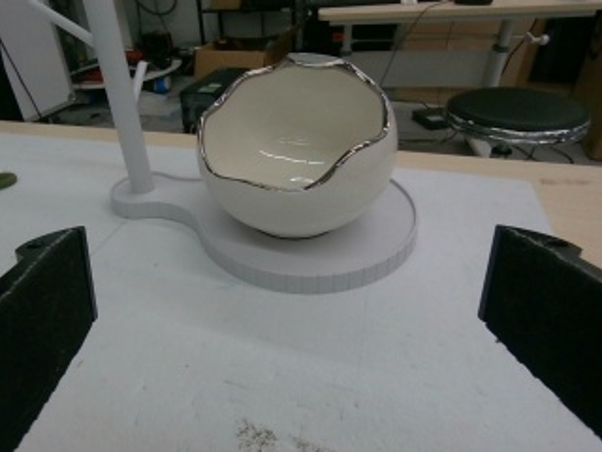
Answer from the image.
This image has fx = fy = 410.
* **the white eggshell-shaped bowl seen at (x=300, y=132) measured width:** 4.9 in
